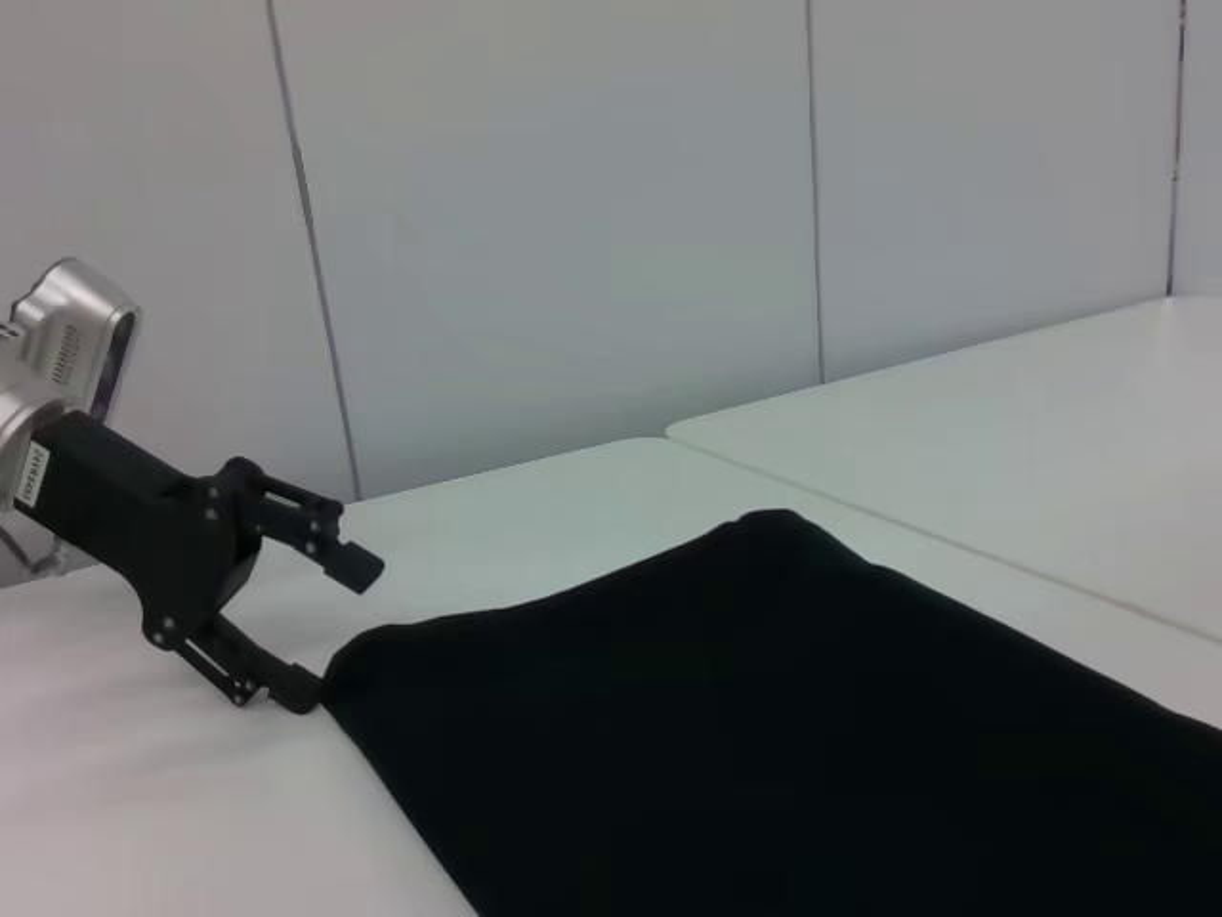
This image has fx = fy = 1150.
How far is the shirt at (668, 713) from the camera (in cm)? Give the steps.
Actual size ≈ 32.2 cm
Endpoints: (331, 713), (1175, 713)
Size in the image = 1175 - 331 = 844 px
Distance = focal length * actual size / size in the image = 1150 * 32.2 / 844 = 43.9 cm
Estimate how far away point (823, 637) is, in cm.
50.3
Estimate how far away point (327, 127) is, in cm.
76.3
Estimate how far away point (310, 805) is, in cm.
41.7
